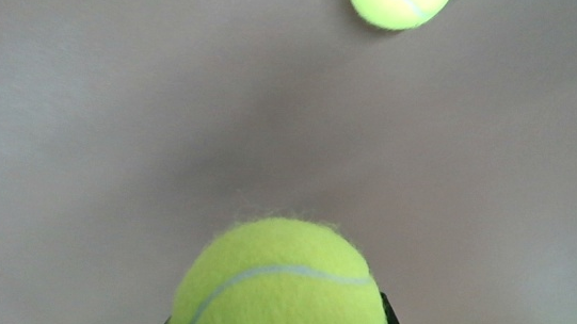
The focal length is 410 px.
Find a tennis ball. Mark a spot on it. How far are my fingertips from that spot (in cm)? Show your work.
Where the fingertips would meet: at (285, 309), depth ≈ 16.4 cm
Tennis ball: at (278, 322), depth ≈ 10.2 cm
Ahead = object depth - fingertip depth = 10.2 - 16.4 = -6.2 cm
Right of the fingertips ≈ 0.2 cm
Down from the fingertips ≈ -1.9 cm
Total distance = sqrt(ahead^2 + right^2 + down^2) = sqrt((-6.2)^2 + 0.2^2 + (-1.9)^2) = 6.5 cm
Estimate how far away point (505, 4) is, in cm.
28.3
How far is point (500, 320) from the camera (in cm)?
40.2
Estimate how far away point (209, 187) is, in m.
0.339
